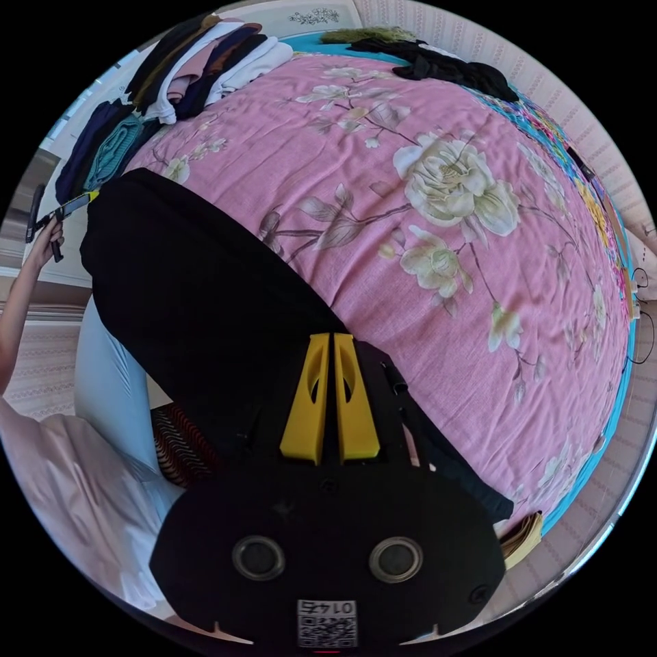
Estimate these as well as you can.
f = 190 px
[request] Depth reading at the spot at pixel <268, 226>? Answer in a sentence.
[reply] The distance from the camera to the spot at pixel <268, 226> is 18.1 centimetres.
[request] Depth reading at the spot at pixel <455, 243>? Answer in a sentence.
[reply] The distance from the camera to the spot at pixel <455, 243> is 15.9 centimetres.
[request] Depth reading at the spot at pixel <183, 212>? Answer in a sentence.
[reply] The distance from the camera to the spot at pixel <183, 212> is 17.1 centimetres.
